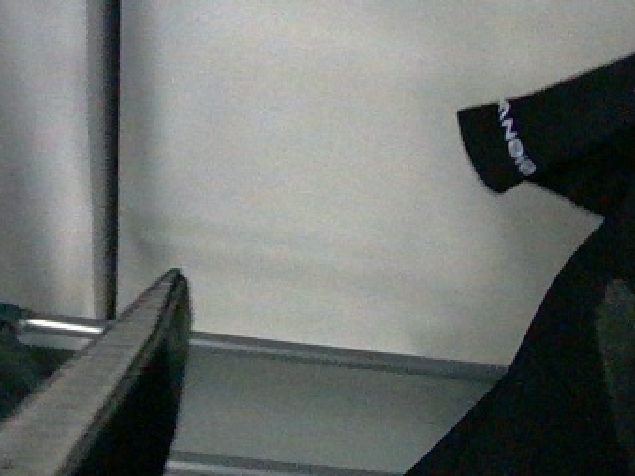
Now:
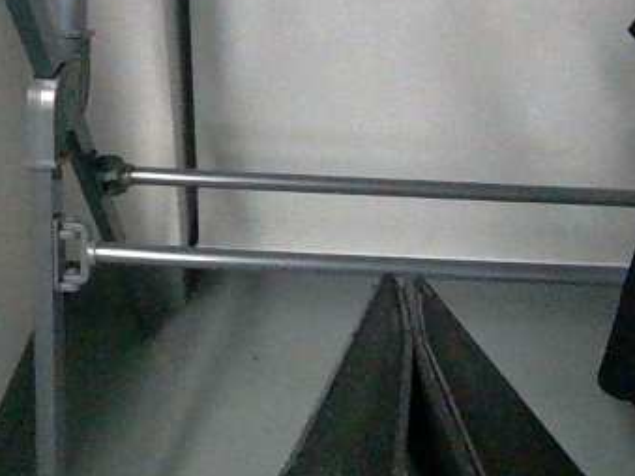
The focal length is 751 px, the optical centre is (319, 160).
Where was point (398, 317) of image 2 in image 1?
on the gripper
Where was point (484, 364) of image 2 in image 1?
on the gripper
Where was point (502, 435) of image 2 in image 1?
on the gripper
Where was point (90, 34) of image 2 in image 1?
out of view
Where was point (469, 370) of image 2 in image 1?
on the gripper
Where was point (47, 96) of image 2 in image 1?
out of view
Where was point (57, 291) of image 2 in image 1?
out of view
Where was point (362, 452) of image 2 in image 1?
on the gripper
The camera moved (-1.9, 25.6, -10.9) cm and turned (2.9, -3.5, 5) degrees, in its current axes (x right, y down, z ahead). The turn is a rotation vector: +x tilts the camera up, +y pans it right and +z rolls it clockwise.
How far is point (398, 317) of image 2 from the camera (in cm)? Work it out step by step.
Match in image 1: it moves with the camera, so can't triangulate
Depth by eye ≈ 8.9 cm
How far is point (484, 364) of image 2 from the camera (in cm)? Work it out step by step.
Match in image 1: it moves with the camera, so can't triangulate
Depth by eye ≈ 8.2 cm
